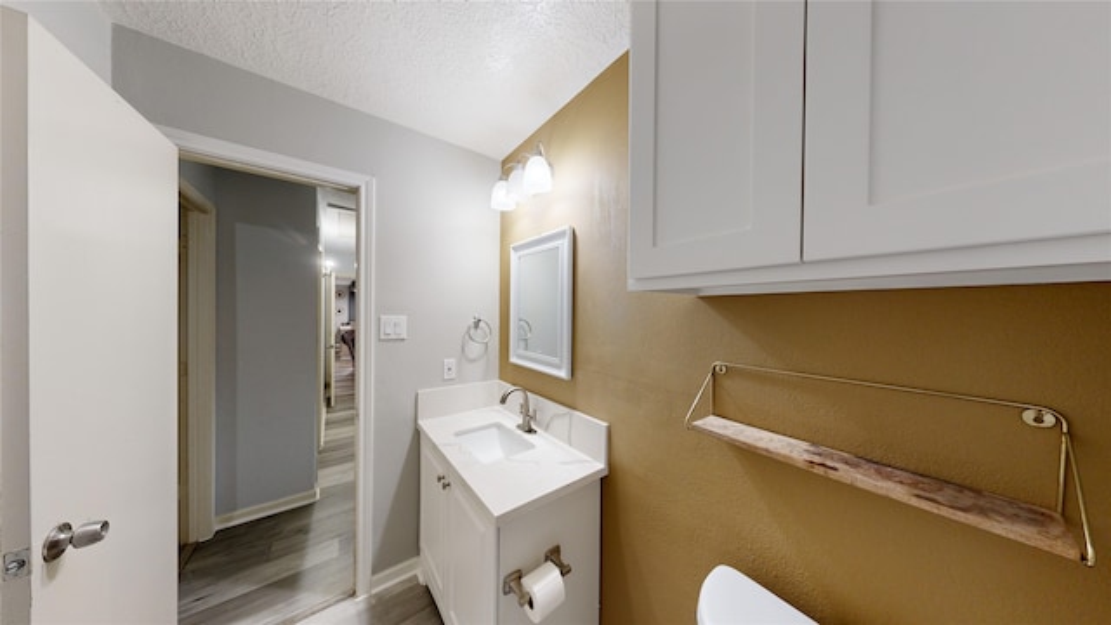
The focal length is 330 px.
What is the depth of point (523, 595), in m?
1.000
